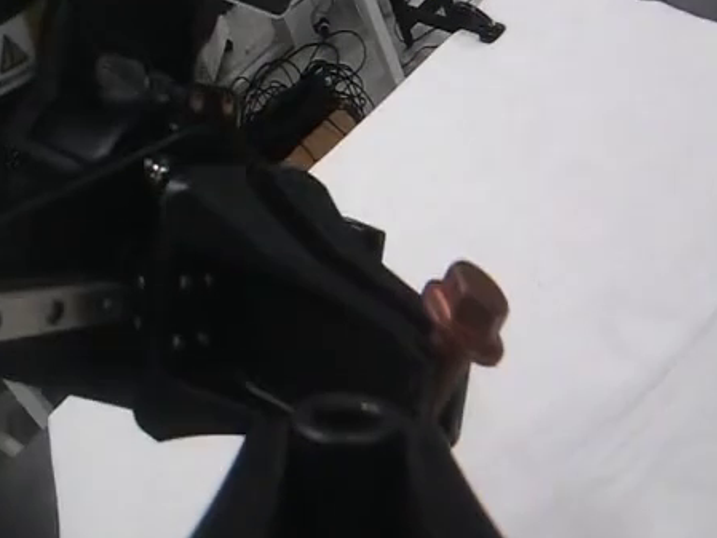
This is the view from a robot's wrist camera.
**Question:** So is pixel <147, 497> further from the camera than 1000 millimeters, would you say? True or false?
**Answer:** false

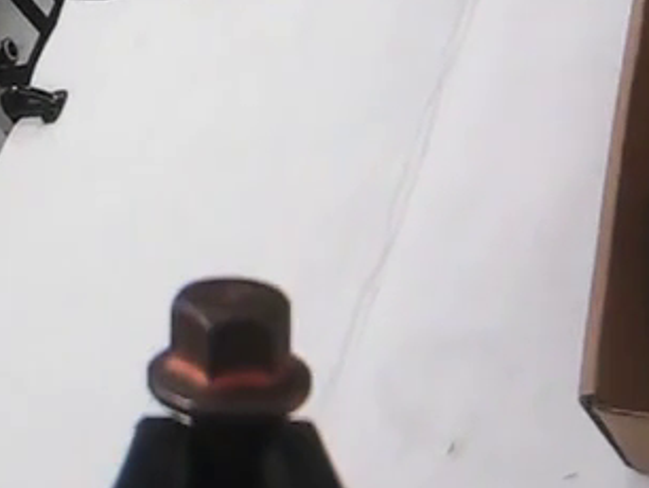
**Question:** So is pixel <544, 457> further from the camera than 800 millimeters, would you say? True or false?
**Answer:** false

